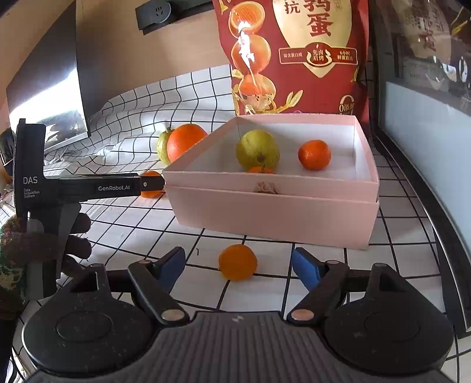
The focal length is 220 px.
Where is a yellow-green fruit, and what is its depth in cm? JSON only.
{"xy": [257, 149], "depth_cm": 26.8}
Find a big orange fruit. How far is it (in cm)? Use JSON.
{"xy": [187, 135], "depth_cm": 30.5}
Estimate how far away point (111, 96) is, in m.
0.529
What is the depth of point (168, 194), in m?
0.218
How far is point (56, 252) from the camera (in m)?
0.162
